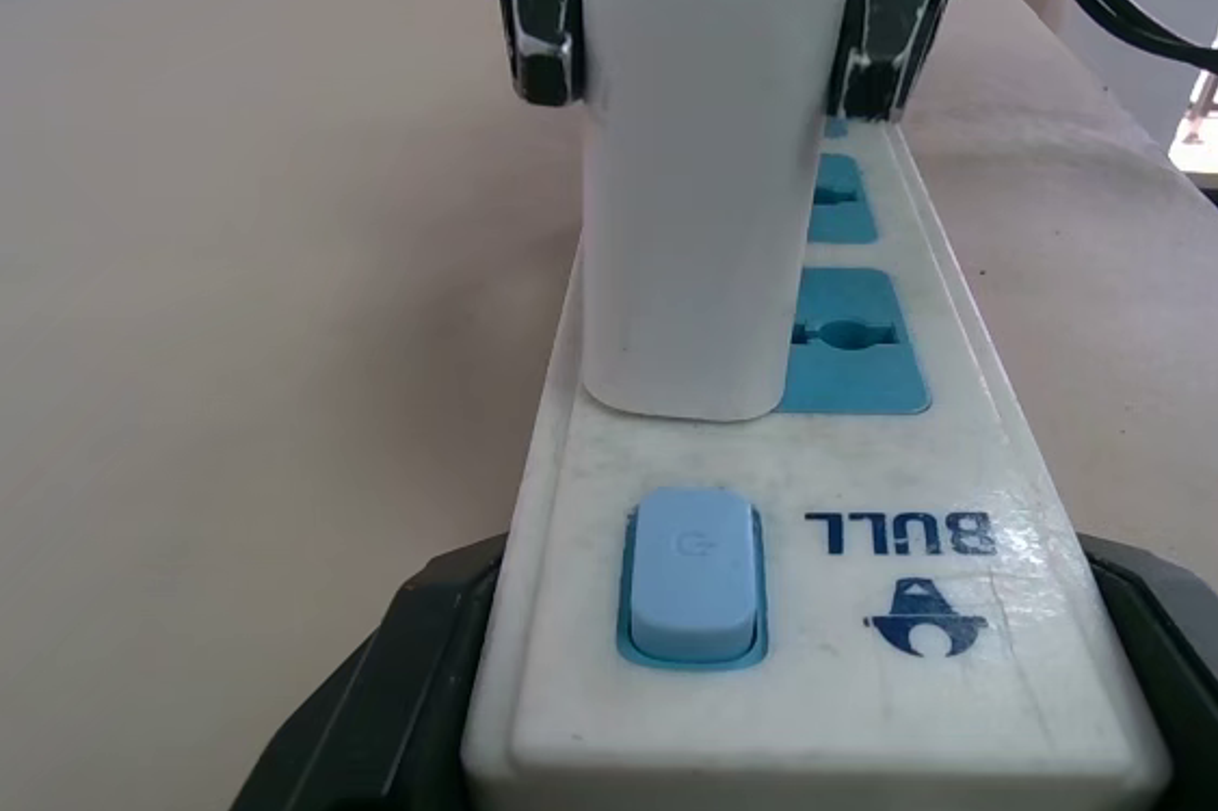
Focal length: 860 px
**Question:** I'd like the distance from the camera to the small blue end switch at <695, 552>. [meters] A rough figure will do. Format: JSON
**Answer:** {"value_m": 0.08}

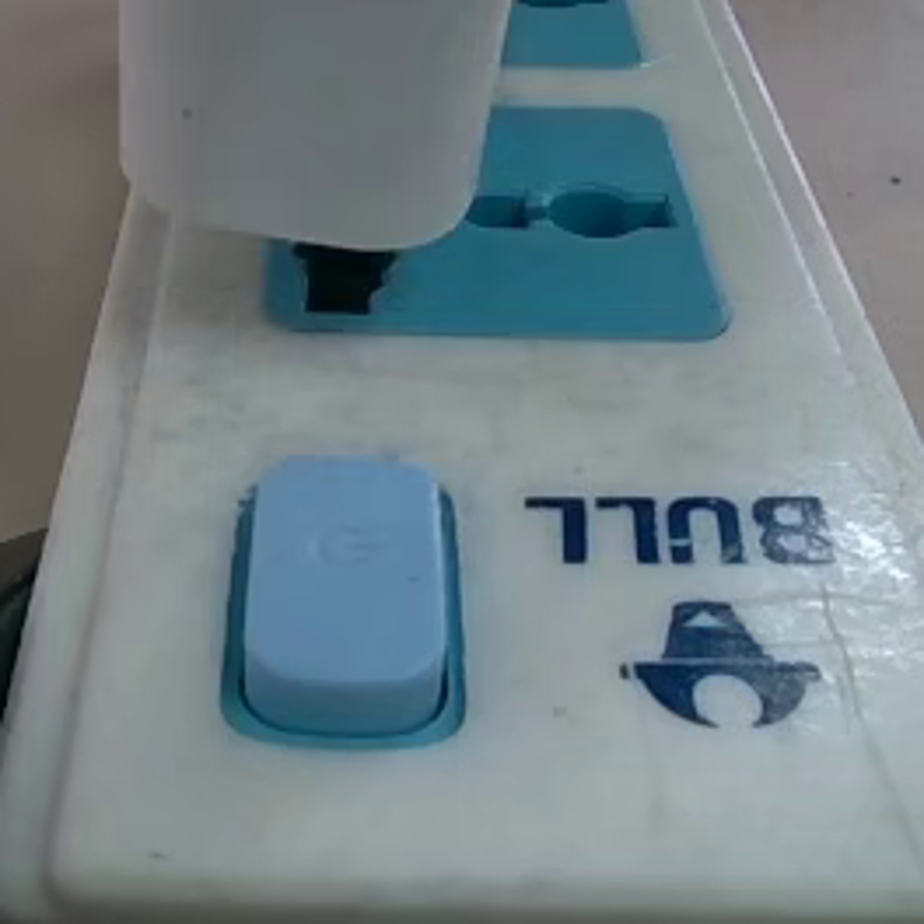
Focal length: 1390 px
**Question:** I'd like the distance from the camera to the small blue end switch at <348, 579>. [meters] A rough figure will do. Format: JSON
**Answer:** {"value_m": 0.08}

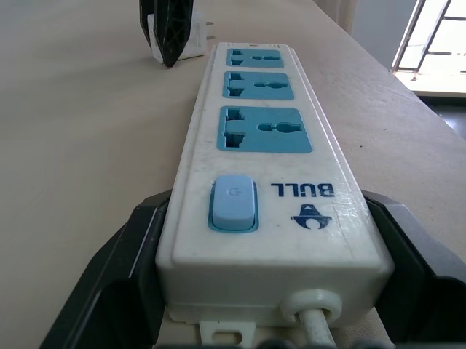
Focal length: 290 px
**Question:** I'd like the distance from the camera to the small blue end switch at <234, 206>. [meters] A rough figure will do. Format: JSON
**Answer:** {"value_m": 0.07}

